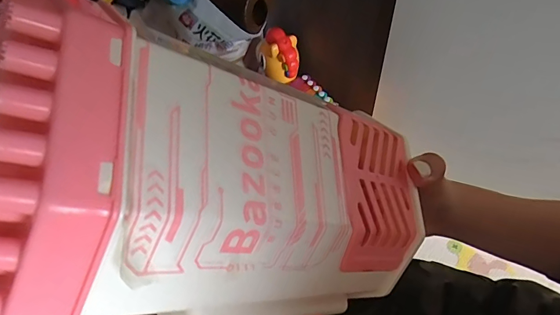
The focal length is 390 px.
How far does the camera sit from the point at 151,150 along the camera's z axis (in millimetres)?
124

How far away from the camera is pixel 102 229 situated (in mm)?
111

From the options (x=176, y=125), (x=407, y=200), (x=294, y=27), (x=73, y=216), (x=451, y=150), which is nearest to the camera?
(x=73, y=216)

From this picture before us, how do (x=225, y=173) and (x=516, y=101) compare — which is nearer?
(x=225, y=173)

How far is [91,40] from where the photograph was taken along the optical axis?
120 mm

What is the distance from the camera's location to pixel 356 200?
19.4cm

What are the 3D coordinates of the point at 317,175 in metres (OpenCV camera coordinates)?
(0.017, 0.008, 0.178)

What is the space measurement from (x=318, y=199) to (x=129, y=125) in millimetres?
88

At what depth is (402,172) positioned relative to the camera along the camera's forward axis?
23.4cm

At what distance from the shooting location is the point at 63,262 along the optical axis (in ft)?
0.356

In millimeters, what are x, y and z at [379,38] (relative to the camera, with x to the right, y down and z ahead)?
(224, -268, 874)

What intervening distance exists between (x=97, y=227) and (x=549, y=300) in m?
0.441

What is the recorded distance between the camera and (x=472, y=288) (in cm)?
39.9

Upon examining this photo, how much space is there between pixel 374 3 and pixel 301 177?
27.67 inches

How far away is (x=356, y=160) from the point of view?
0.667 ft

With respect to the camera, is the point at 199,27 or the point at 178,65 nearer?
the point at 178,65

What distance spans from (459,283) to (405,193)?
0.775 ft

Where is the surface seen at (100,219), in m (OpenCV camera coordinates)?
(-0.051, 0.018, 0.110)

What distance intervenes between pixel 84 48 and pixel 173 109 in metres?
0.032

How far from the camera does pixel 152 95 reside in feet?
0.426

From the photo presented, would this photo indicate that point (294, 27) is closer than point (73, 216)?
No

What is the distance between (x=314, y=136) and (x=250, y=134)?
4.0 cm

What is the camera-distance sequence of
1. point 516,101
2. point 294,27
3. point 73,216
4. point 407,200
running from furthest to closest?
point 294,27 → point 516,101 → point 407,200 → point 73,216
